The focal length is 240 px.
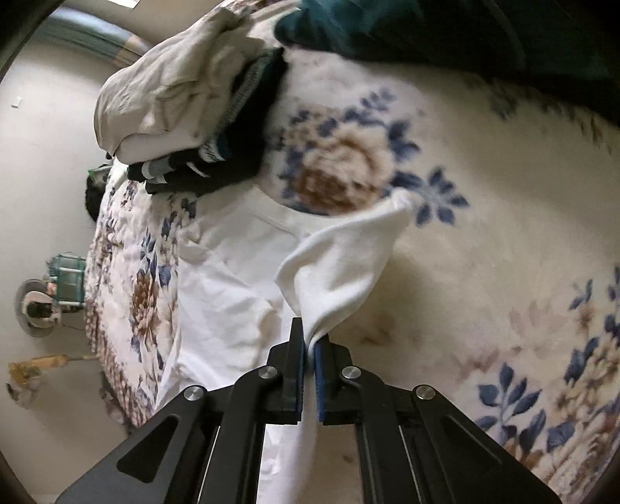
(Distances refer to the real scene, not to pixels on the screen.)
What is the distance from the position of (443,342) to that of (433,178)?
0.147 metres

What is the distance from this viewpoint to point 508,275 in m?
0.153

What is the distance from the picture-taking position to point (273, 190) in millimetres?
271

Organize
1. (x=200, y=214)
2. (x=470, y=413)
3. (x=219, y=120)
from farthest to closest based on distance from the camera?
(x=200, y=214)
(x=219, y=120)
(x=470, y=413)

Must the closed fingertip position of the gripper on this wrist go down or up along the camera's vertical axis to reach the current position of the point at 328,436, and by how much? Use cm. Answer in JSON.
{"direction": "down", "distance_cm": 14.0}

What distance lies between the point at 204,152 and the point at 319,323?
0.269 meters

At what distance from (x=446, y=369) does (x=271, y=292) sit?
189mm

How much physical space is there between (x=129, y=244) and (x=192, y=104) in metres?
0.406

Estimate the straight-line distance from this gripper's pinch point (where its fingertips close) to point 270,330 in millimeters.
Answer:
132

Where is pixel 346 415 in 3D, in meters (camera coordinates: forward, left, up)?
(0.064, -0.012, -0.048)

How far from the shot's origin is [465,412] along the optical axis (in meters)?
0.151

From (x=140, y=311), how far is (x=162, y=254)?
0.146 m

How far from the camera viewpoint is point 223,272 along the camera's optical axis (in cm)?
29.2

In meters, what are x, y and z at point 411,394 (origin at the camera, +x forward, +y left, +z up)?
(0.066, -0.034, -0.043)

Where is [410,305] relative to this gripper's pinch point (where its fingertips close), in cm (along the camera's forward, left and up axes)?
(6.1, -8.6, 0.0)

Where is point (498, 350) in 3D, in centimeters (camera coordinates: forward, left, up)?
(14.8, -16.4, -7.6)

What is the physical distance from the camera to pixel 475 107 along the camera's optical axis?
6.74 inches

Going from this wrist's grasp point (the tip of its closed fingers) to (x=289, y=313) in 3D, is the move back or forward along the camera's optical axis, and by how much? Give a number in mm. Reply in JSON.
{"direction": "forward", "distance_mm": 110}

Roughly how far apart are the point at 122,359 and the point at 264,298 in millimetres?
526

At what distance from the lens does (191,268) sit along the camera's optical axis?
0.325 metres

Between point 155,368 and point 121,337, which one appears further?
point 121,337

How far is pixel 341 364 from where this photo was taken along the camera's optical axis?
0.085 meters

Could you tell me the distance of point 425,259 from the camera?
0.618 feet

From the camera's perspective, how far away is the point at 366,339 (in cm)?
20.3

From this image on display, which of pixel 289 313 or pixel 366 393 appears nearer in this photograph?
pixel 366 393

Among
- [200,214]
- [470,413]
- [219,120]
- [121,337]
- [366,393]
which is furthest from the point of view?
[121,337]

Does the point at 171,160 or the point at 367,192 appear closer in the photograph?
the point at 367,192
